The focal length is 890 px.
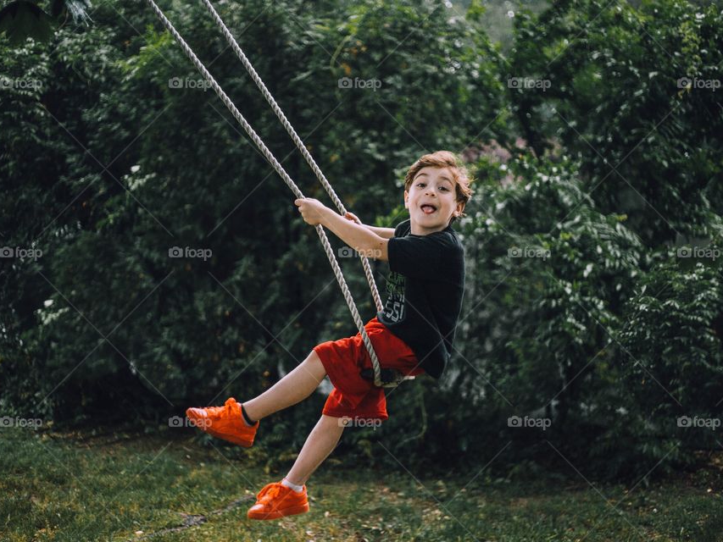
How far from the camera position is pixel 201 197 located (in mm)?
7941

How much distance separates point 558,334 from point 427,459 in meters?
1.63

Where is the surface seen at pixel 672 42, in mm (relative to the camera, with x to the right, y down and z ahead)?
(2630, -1932, 7595)

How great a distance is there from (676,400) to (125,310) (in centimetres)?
469

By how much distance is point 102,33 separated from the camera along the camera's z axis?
27.2 ft

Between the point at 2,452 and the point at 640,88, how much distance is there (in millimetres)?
5936

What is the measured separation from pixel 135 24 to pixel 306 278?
2.95 meters

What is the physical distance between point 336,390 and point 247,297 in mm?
4249

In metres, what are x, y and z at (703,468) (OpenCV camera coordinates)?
(2.66, 1.54, 7.00)

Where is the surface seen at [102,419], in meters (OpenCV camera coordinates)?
(-2.41, 1.38, 8.25)

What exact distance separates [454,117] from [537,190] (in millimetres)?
1468

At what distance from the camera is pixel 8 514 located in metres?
5.73

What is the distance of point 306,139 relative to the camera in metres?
8.02

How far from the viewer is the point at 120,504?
612cm

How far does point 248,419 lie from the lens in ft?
12.3

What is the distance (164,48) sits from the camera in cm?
774

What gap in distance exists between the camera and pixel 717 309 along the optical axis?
686 centimetres

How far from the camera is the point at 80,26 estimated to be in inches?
329
